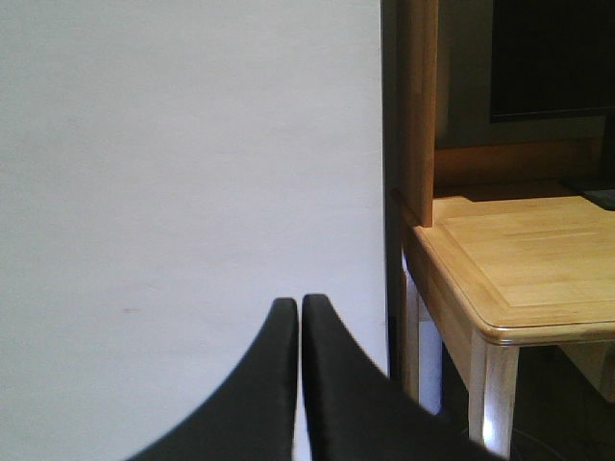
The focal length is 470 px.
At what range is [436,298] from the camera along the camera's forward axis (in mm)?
703

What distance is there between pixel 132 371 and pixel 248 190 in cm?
42.6

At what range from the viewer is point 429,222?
801 millimetres

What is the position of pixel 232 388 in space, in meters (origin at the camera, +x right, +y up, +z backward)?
(-0.011, -0.029, -0.079)

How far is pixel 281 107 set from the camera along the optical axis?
738 millimetres

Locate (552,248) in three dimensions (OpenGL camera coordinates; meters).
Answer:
(0.360, -0.053, -0.685)

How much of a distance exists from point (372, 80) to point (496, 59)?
219 millimetres

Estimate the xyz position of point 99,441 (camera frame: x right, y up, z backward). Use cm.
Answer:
(-40.0, -46.4, -96.9)

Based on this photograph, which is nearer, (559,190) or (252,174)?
(252,174)

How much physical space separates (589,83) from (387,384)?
875mm

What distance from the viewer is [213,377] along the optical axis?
2.991 feet

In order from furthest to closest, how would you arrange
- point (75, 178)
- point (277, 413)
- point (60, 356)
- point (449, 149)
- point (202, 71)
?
1. point (449, 149)
2. point (60, 356)
3. point (75, 178)
4. point (202, 71)
5. point (277, 413)

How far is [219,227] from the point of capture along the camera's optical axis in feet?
2.650

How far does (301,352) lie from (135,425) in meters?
0.988

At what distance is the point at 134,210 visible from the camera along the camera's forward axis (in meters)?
0.799

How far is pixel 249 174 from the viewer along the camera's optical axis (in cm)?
77.6

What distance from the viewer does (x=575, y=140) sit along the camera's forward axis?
3.184 feet

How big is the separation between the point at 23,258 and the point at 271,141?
0.479 m

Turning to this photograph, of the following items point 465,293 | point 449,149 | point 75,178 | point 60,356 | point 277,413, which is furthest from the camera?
point 449,149

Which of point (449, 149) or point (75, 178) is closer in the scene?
point (75, 178)

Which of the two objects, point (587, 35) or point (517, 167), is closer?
point (587, 35)

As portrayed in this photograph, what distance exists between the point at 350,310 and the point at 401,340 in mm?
176

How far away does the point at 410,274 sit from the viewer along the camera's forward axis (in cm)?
89.2
